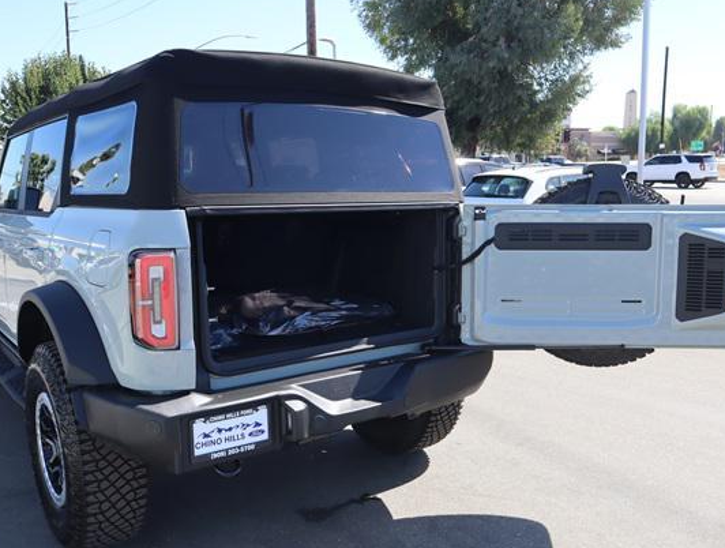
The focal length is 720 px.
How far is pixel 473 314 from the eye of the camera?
3.38m

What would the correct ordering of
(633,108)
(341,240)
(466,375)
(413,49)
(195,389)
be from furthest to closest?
(633,108)
(413,49)
(341,240)
(466,375)
(195,389)

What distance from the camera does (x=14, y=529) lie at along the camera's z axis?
3.36m

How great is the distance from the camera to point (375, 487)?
12.6 feet

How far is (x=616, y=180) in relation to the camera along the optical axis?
380 cm

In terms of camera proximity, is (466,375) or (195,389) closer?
(195,389)

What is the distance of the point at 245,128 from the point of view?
3.04 m

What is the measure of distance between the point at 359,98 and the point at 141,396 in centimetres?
170

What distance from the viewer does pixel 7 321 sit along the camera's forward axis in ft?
14.5

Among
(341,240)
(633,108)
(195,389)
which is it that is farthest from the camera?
(633,108)

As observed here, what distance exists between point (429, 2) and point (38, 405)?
21506 millimetres

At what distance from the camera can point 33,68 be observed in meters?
39.4

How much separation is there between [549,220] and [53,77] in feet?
136

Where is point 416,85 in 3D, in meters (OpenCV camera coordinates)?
(0.27, -0.95, 3.66)

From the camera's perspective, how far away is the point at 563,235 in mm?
3238

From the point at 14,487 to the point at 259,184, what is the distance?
2.26 meters

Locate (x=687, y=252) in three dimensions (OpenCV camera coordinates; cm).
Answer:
(143, -9, 321)

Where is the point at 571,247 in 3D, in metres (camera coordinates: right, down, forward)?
(0.93, -0.12, 3.24)

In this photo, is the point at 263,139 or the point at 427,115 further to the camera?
the point at 427,115

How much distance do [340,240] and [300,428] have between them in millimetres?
1845

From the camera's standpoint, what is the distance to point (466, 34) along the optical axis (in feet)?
77.2

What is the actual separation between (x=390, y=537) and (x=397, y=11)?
21879 millimetres

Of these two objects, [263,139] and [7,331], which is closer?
[263,139]
